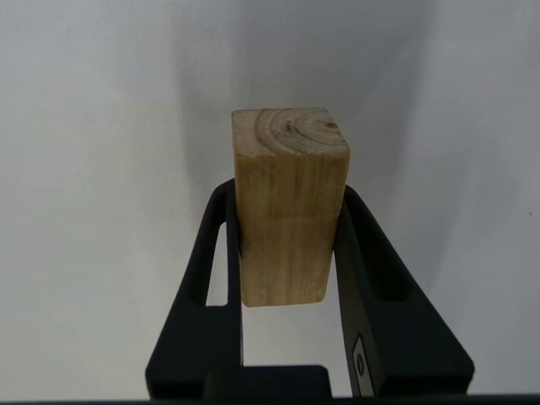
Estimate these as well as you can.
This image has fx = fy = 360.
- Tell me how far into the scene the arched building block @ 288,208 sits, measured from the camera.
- 9.8 centimeters
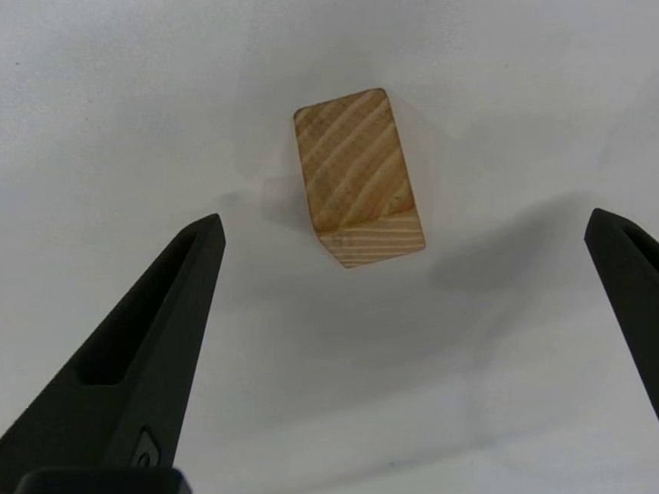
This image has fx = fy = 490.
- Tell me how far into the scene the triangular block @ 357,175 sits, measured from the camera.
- 11.7 centimeters
